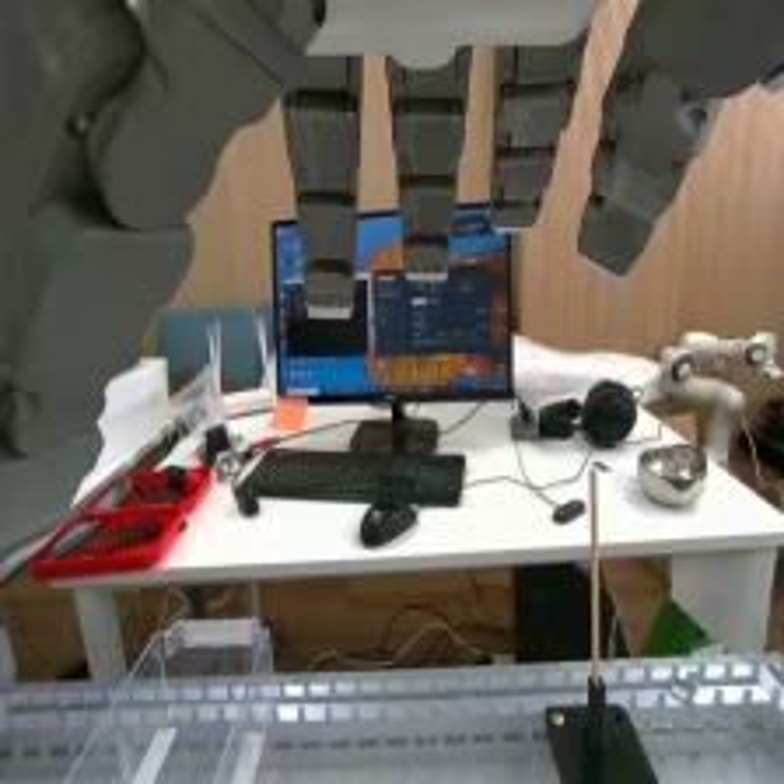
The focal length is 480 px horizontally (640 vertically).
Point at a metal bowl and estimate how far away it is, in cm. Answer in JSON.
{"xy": [666, 474], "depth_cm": 81.5}
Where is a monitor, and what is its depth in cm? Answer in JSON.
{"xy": [404, 341], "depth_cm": 108.4}
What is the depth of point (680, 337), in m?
2.663
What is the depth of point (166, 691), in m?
0.426
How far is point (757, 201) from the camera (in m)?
2.569
